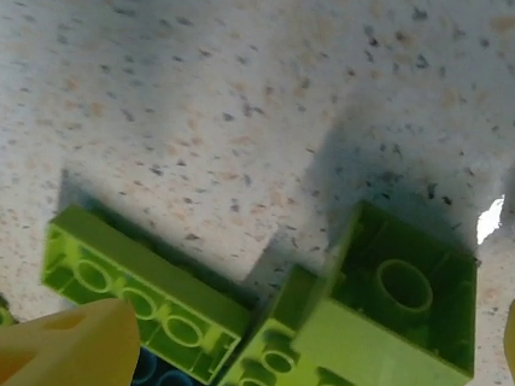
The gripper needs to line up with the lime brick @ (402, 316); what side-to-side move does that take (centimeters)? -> right 1.6 centimeters
